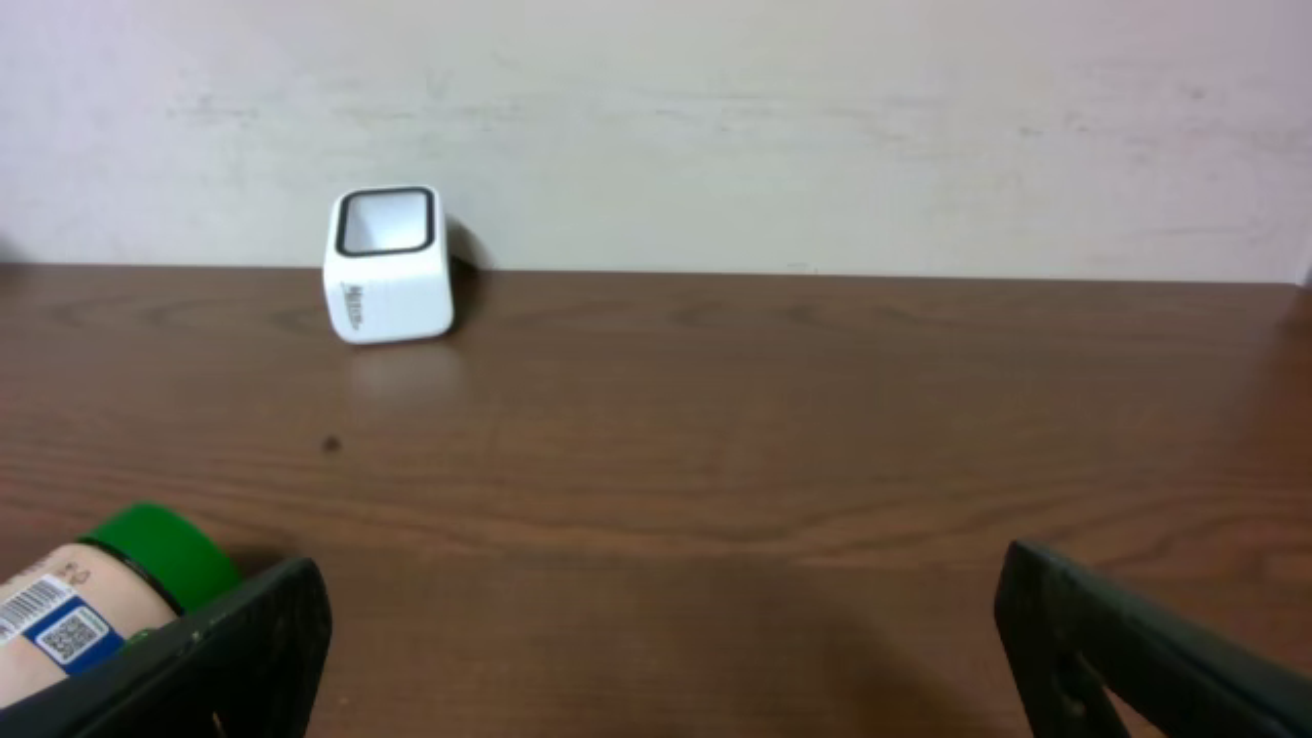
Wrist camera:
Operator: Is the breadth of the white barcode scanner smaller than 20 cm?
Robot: yes
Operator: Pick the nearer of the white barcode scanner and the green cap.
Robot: the green cap
